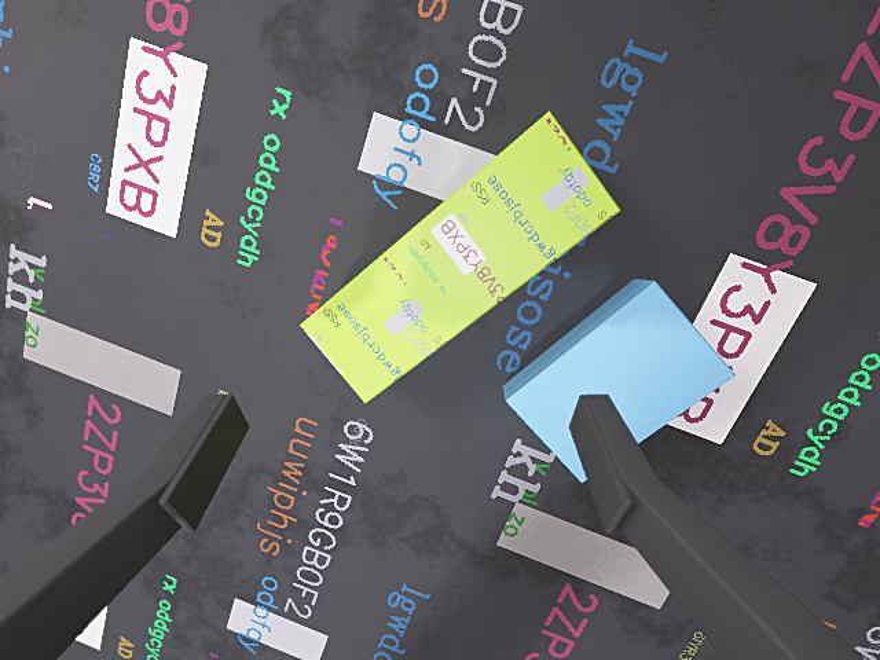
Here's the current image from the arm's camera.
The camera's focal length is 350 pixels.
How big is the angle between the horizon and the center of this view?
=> ~78 degrees
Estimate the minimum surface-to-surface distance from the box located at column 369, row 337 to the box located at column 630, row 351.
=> ~3 centimetres
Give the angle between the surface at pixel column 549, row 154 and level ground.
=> ~0 degrees
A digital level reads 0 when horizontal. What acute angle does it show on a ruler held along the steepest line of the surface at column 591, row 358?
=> ~0 degrees
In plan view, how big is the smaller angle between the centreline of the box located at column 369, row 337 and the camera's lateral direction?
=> ~39 degrees
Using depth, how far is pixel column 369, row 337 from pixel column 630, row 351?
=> ~10 centimetres
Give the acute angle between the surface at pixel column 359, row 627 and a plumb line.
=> ~90 degrees
